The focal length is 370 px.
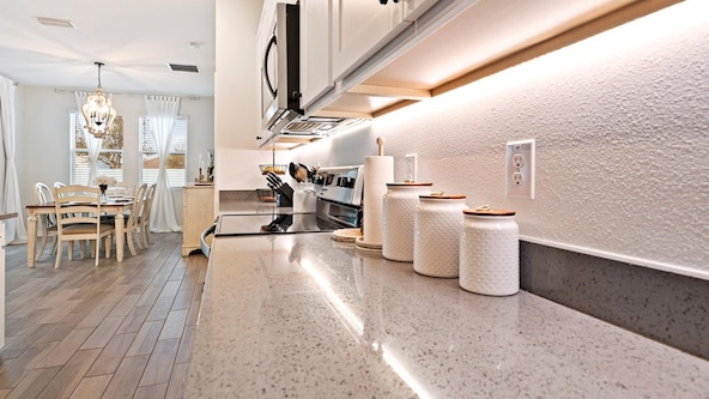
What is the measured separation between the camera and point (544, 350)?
1.50ft

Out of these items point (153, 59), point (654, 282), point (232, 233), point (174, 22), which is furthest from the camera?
point (153, 59)

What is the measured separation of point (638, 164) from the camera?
54 cm

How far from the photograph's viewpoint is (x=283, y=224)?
1.65m

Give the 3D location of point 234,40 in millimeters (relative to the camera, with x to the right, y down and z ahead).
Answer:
(-1047, -1386, 3188)

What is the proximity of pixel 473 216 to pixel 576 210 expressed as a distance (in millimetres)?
169

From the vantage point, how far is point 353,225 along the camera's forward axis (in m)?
1.48

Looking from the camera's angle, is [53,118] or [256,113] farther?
[53,118]

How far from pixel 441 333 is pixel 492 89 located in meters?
0.56

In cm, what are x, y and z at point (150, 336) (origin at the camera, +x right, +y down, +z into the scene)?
(-128, 85, 231)

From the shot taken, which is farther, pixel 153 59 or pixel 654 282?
pixel 153 59

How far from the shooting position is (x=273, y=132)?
6.49ft

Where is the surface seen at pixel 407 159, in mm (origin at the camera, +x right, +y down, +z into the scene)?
(172, -128, 1188)

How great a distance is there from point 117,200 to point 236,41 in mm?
3004

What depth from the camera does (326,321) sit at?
544 mm

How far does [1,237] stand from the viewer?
6.42 ft

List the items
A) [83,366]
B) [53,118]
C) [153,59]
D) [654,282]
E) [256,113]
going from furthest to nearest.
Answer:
[53,118] > [153,59] > [256,113] > [83,366] > [654,282]

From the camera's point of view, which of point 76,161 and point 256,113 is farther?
point 76,161

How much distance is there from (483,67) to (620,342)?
58cm

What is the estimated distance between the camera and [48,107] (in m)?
6.13

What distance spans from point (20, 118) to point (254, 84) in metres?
5.30

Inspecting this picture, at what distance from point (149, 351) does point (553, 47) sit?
7.80 feet

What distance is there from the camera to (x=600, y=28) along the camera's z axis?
0.58 meters
